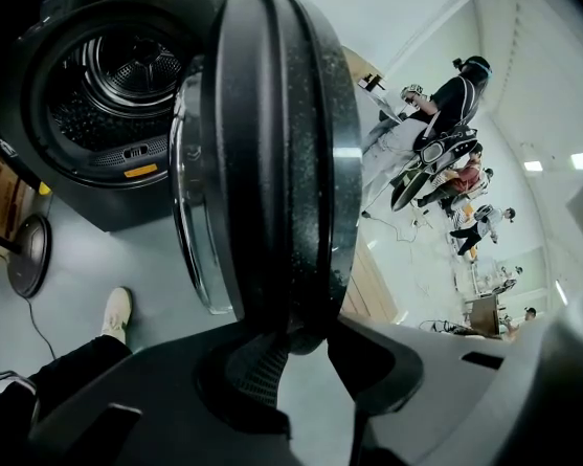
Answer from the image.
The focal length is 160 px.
- the surface at 375,281 depth (from camera): 111 cm
- measured depth of the surface at 370,302: 97 cm
- the surface at 390,283 distance to camera: 132 cm
